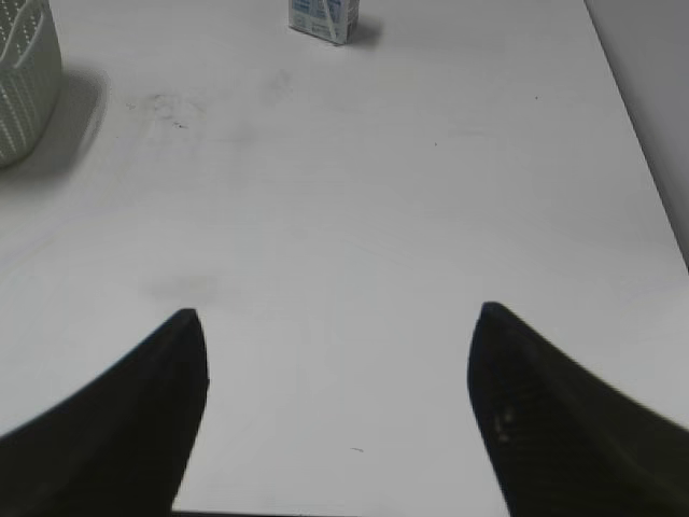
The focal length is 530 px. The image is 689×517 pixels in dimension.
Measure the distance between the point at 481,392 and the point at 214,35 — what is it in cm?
52.8

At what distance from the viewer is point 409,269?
39.3 cm

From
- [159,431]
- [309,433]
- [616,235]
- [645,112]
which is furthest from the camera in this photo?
[645,112]

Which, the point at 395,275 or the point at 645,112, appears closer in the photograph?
the point at 395,275

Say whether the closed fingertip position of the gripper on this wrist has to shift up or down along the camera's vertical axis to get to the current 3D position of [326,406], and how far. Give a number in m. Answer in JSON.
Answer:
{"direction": "down", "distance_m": 0.080}

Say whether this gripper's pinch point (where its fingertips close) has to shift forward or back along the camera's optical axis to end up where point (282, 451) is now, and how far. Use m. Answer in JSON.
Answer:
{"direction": "forward", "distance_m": 0.195}

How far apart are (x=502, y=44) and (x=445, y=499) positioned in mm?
446

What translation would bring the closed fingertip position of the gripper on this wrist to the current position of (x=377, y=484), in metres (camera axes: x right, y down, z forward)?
(0.019, 0.116, 0.186)

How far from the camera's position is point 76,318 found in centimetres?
36.0

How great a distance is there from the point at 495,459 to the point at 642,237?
1.216 ft

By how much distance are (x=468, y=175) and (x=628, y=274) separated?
143mm

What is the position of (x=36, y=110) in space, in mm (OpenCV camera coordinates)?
(-256, -106, 438)

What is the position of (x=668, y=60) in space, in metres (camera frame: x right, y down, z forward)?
(0.296, -0.164, 0.491)

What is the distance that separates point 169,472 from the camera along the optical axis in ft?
0.319

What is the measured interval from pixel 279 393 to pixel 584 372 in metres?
0.269

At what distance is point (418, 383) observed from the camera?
343 millimetres

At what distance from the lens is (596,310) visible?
0.378m

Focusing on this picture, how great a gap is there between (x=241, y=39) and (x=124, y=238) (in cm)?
26.0

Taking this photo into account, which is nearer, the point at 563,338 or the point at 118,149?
the point at 563,338

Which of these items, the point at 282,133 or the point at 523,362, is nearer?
the point at 523,362

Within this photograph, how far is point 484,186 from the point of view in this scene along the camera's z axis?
0.443m

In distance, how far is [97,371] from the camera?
34.0 cm

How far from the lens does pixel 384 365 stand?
0.349m

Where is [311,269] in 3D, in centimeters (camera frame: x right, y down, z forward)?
(-2.6, 2.3, 39.0)

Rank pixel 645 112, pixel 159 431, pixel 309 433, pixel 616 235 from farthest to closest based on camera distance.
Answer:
pixel 645 112, pixel 616 235, pixel 309 433, pixel 159 431

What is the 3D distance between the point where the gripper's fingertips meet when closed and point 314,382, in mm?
230

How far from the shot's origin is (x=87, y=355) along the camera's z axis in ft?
1.133
